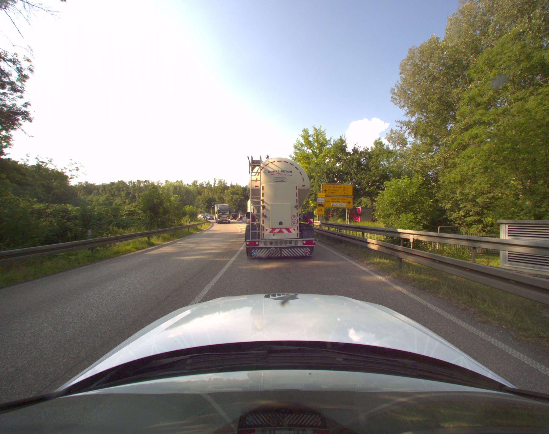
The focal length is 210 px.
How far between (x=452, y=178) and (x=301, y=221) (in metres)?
17.8

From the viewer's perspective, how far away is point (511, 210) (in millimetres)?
9752

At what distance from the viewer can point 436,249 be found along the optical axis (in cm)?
845

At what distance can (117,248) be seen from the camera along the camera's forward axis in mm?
9008

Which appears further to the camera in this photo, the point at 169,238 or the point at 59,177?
the point at 59,177

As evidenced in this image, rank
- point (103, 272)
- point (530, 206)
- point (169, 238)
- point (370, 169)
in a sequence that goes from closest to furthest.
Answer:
1. point (103, 272)
2. point (530, 206)
3. point (169, 238)
4. point (370, 169)

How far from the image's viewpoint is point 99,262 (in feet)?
24.0

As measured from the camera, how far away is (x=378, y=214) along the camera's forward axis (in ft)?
51.4

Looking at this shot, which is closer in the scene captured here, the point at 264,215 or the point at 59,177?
the point at 264,215

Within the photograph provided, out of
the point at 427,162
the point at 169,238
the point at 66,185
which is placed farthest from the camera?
the point at 427,162

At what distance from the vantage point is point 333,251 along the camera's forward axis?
8762 millimetres

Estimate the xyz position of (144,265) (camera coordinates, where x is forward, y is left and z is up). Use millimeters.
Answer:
(6671, 4338, -1583)

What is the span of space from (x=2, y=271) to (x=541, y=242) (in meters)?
15.4

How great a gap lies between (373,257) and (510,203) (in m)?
6.60

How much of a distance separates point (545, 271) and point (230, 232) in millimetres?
18725

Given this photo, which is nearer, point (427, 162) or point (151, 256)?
point (151, 256)

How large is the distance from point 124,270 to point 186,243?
6230mm

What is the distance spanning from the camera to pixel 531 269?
20.3ft

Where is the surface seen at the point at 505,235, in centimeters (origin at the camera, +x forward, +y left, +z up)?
(666, -737, -63)

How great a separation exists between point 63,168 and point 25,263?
16341 millimetres

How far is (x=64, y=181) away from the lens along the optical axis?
16.3 metres

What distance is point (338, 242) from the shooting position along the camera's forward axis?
1077 centimetres

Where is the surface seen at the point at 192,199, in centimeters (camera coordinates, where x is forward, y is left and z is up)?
(4815, 2008, 368)
